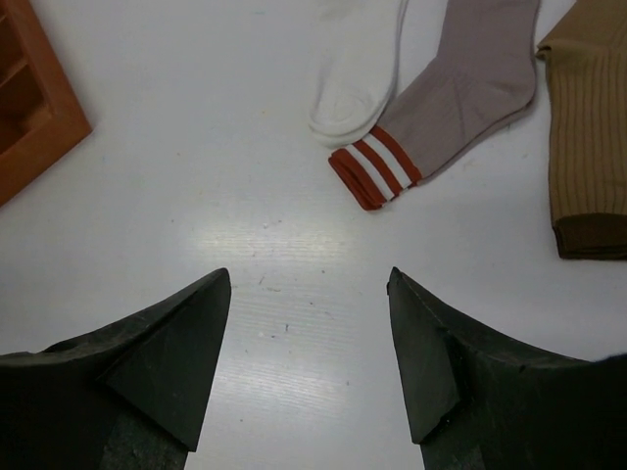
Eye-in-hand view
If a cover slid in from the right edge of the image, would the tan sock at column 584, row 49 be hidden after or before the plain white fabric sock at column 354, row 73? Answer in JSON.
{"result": "before"}

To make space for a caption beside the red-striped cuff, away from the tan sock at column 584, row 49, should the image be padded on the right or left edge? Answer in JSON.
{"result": "left"}

